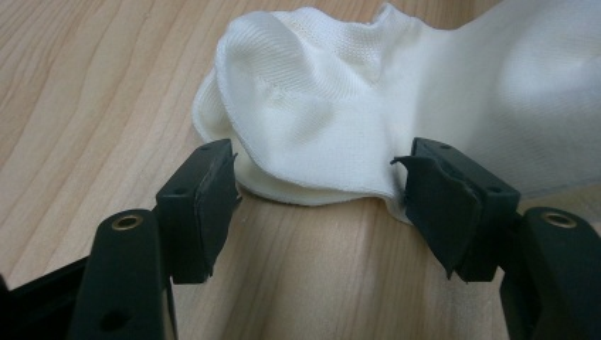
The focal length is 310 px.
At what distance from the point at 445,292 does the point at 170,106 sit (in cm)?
11.9

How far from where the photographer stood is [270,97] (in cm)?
9.8

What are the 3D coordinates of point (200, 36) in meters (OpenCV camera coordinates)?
(-0.047, -0.063, 0.143)

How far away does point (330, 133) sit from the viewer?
9.9 cm

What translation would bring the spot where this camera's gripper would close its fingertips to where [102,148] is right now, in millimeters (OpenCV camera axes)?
(-84, -10, 3)

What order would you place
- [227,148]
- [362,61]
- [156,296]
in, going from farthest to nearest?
[362,61], [227,148], [156,296]

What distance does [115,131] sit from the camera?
0.387 ft

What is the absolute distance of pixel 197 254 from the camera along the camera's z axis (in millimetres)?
68

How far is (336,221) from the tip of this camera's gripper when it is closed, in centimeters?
1.7

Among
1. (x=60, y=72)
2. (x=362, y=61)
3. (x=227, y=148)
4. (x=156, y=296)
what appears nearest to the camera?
(x=156, y=296)

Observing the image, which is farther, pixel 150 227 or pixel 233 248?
pixel 233 248

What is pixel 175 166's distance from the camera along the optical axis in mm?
111

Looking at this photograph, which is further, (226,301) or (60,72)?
(60,72)

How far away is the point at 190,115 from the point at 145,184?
32 millimetres

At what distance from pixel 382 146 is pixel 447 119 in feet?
0.086

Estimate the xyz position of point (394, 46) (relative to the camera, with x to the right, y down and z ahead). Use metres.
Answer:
(0.035, -0.047, 0.115)

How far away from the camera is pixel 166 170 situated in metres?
0.110

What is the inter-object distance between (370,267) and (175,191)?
0.063m

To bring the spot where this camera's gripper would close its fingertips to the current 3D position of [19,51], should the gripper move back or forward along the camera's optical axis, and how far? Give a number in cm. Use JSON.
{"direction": "forward", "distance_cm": 2.4}

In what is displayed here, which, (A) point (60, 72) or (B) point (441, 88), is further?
(A) point (60, 72)

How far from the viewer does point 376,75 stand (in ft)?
0.365

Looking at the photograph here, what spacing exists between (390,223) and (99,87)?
128 millimetres

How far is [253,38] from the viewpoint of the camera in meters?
0.092

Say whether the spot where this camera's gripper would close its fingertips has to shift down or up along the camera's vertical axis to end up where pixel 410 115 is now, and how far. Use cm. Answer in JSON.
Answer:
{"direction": "up", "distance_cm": 2.1}

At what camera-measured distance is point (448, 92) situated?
0.108 metres

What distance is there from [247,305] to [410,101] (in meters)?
0.088

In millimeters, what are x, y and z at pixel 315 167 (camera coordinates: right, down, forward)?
(4, -1, 92)
